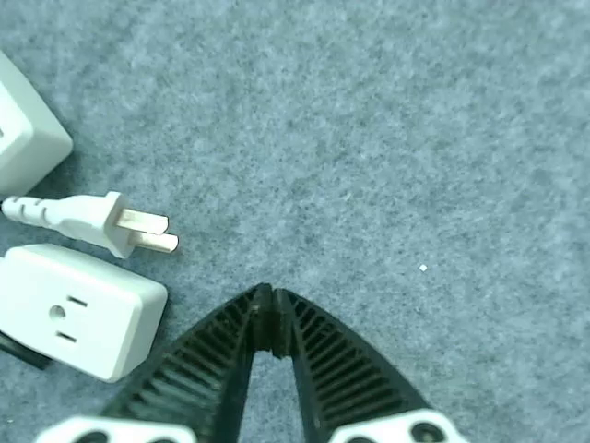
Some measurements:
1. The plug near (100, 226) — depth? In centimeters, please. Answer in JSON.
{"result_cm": 12.9}
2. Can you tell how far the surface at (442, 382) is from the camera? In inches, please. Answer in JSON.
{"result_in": 5.4}
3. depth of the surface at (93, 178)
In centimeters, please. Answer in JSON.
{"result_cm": 15.1}
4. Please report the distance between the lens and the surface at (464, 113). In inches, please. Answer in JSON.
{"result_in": 5.3}
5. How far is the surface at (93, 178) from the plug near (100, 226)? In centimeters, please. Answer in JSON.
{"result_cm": 3.1}
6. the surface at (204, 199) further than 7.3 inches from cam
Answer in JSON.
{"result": false}
